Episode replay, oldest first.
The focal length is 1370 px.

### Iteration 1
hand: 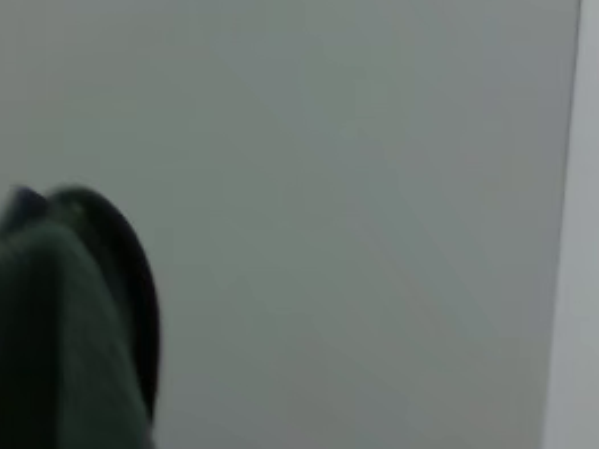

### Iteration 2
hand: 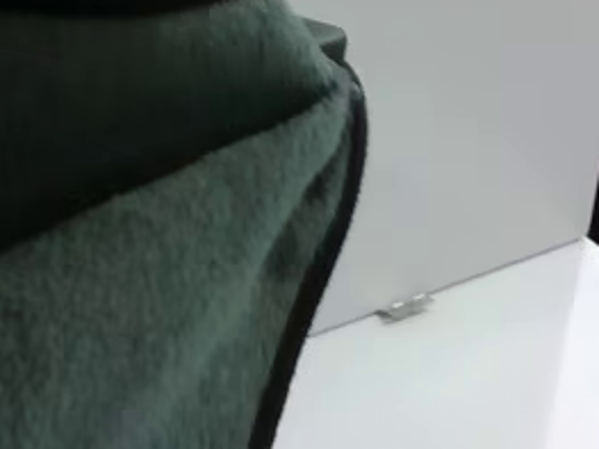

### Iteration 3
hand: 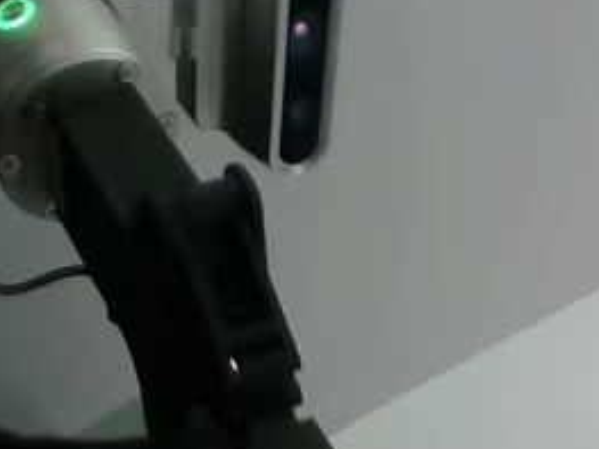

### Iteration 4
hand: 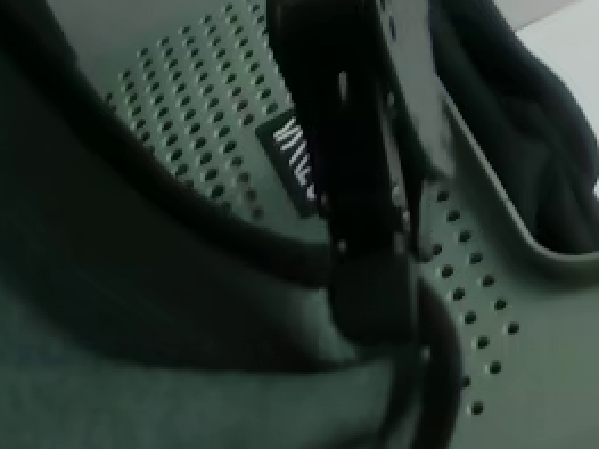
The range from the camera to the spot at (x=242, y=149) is 50.2cm.
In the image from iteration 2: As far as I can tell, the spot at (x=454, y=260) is 100.1cm from the camera.
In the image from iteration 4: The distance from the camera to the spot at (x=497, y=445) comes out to 39.8cm.
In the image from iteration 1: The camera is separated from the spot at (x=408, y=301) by 81.2cm.
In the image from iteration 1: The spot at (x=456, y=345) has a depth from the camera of 82.1cm.
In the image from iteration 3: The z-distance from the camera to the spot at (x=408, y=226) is 83.0cm.
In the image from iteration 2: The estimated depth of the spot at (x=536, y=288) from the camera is 101.7cm.
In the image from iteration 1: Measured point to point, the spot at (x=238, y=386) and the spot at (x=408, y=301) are 11.8cm apart.
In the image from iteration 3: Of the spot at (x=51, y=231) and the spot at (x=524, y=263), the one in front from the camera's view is the spot at (x=51, y=231).
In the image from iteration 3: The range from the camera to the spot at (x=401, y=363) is 87.1cm.
